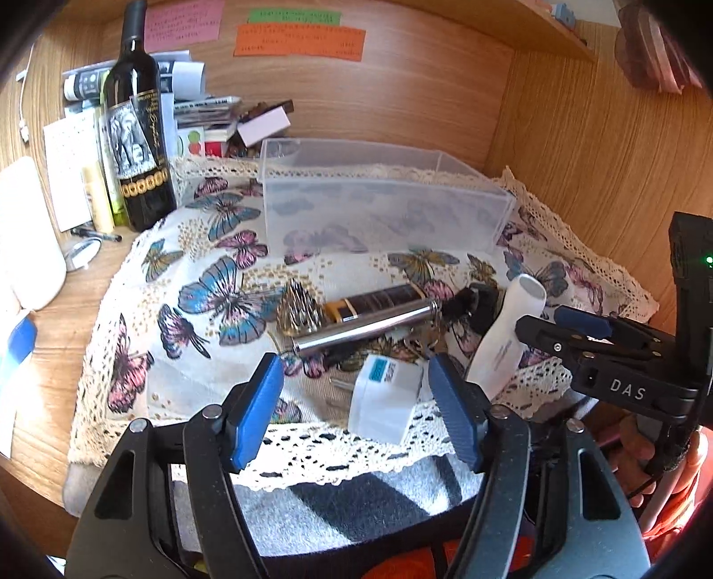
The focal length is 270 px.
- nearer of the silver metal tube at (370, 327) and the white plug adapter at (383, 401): white plug adapter
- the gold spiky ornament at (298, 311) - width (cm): 2.6
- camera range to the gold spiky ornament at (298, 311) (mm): 161
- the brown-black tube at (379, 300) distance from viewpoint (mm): 195
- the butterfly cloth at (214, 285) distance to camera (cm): 19.2
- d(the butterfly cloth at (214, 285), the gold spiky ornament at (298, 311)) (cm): 8.4
